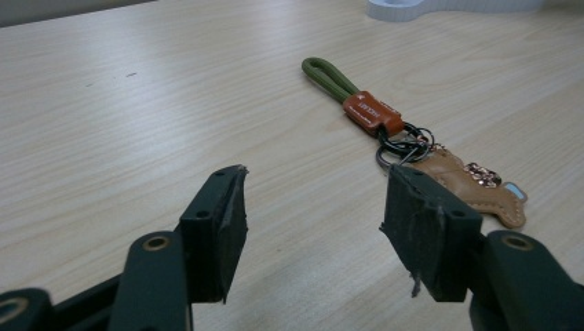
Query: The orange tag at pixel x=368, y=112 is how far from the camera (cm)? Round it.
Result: 19 centimetres
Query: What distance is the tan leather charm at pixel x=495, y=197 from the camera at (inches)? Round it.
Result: 6 inches
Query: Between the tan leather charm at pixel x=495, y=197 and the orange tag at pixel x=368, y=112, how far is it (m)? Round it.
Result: 0.08 metres
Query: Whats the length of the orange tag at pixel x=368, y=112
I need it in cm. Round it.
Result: 4 centimetres
